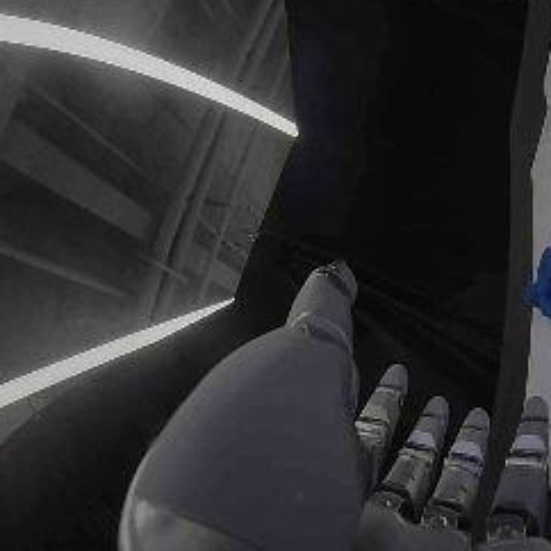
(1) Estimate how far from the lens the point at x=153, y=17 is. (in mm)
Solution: Maybe 2299mm.
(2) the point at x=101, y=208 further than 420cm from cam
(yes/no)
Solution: no
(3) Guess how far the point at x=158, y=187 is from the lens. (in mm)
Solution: About 2631mm.
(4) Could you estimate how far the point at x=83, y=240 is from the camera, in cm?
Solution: It's about 216.7cm away.
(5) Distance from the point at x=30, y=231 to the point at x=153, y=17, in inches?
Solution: roughly 67.5in
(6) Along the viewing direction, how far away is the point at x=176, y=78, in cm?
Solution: Its depth is about 175.8cm.
